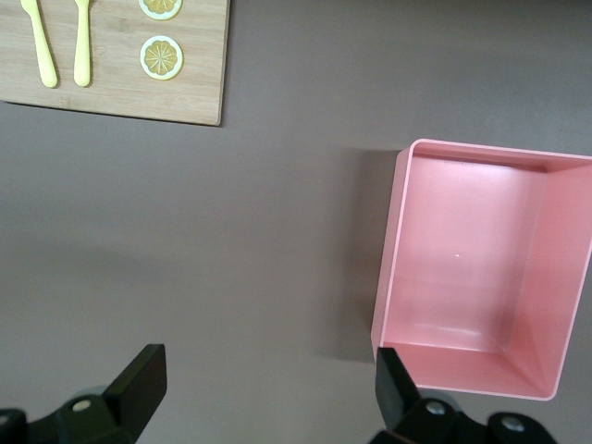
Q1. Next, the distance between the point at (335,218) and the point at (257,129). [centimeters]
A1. 17.5

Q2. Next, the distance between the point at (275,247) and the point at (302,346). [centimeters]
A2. 17.0

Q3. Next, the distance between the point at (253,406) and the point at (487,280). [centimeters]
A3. 42.9

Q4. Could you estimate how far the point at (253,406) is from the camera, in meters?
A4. 0.599

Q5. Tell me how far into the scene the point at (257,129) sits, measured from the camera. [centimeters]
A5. 52.1

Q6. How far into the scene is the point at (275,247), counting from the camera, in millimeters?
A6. 551

